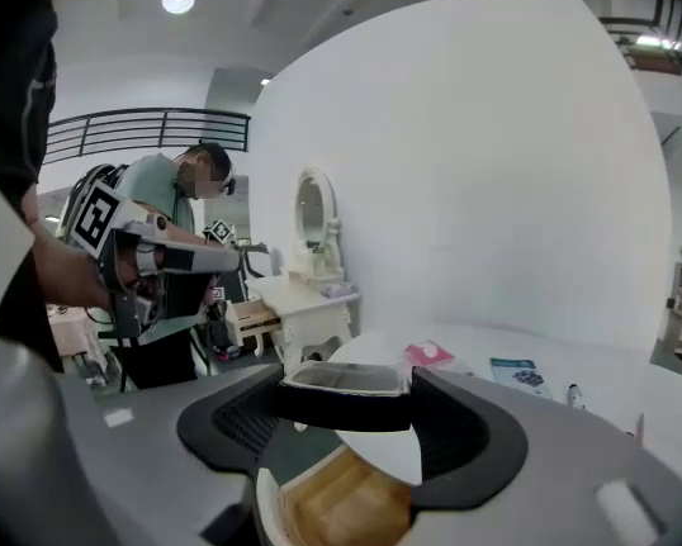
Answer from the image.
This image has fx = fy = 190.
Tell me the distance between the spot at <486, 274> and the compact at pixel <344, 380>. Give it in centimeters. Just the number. 65.6
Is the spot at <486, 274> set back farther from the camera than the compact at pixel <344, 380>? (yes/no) yes
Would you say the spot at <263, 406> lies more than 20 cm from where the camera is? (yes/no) no
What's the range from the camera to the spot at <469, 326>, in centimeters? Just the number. 55.1
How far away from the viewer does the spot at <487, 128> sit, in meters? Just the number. 0.447
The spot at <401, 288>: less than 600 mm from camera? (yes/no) no
